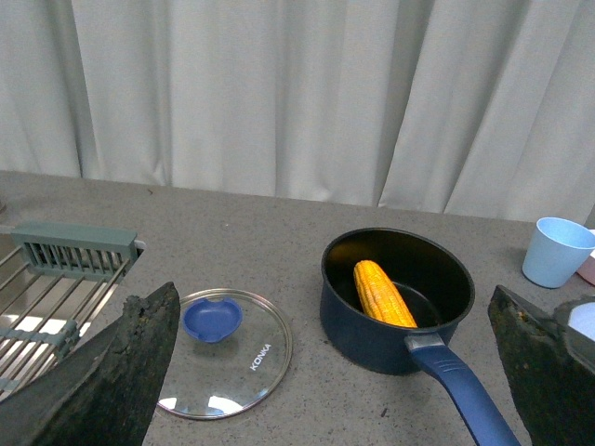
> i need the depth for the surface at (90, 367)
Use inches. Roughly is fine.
3 inches
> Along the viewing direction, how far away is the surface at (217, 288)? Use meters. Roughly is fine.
0.50 meters
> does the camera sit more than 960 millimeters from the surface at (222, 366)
No
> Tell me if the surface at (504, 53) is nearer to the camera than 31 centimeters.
No
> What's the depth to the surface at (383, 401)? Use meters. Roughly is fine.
0.38 meters
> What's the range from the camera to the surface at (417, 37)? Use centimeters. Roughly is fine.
55 centimeters
